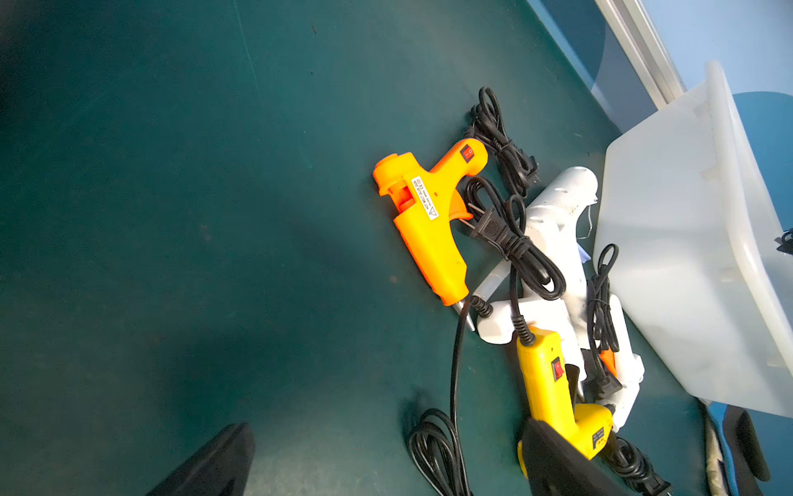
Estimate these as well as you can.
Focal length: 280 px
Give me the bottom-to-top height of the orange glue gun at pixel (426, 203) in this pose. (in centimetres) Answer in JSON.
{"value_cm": 2.3}

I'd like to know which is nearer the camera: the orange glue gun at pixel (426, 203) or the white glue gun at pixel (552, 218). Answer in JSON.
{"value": "orange glue gun"}

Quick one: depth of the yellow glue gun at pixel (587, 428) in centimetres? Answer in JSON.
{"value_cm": 21.5}

